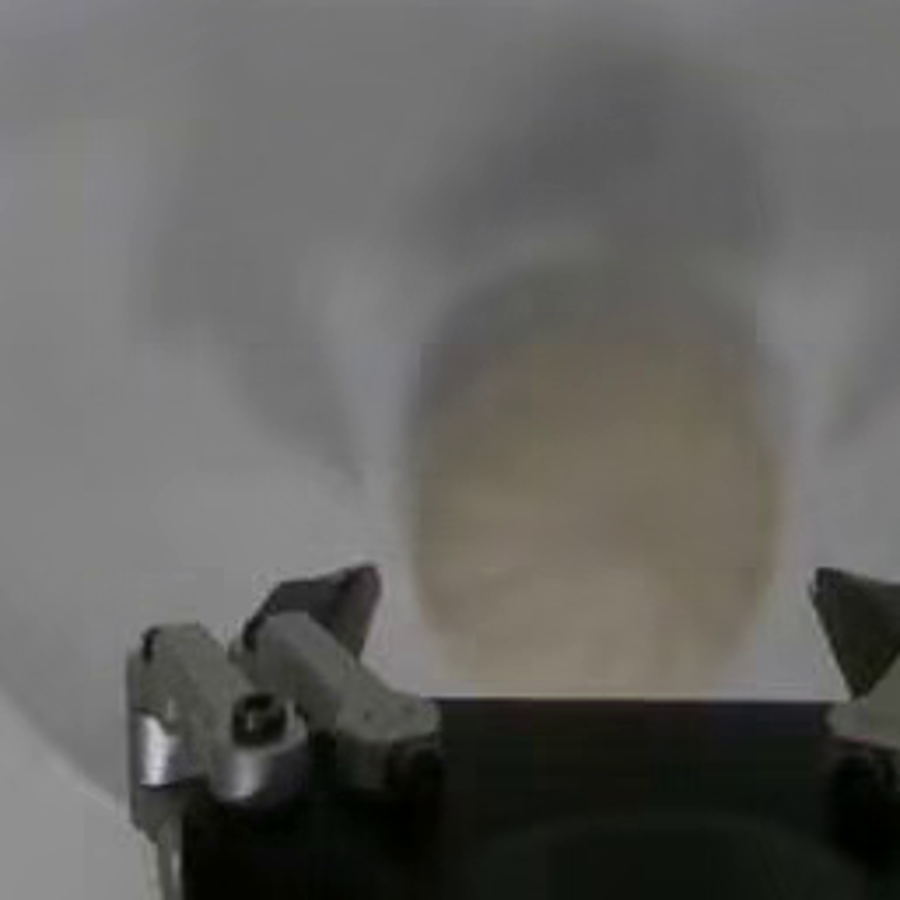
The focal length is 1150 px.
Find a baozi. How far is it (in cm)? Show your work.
Position in the image: (593, 513)
Edges: (408, 482), (782, 465)
Apparent span = sqrt((782 - 408)**2 + (482 - 465)**2) = 374 px
Actual span ~ 8.7 cm
Depth = focal length * actual span / apparent span = 1150 * 8.7 / 374 = 26.8 cm
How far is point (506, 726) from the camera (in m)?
0.16
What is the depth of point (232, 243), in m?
0.25
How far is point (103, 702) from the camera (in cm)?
25.0
